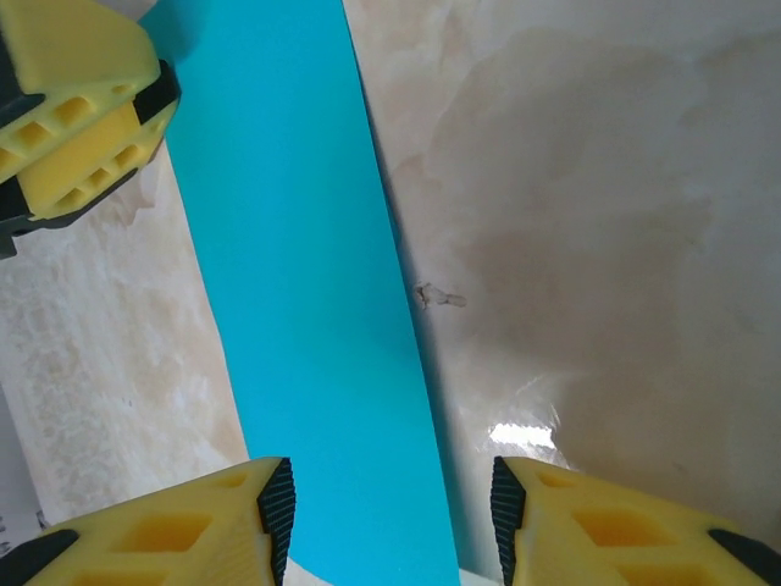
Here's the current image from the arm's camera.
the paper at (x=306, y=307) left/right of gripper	left
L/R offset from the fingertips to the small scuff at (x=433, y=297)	right: 0.9 centimetres
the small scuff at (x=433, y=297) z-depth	11.0 centimetres
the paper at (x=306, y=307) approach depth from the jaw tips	5.7 centimetres
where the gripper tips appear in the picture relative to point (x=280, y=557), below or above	above
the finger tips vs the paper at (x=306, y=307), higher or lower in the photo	lower
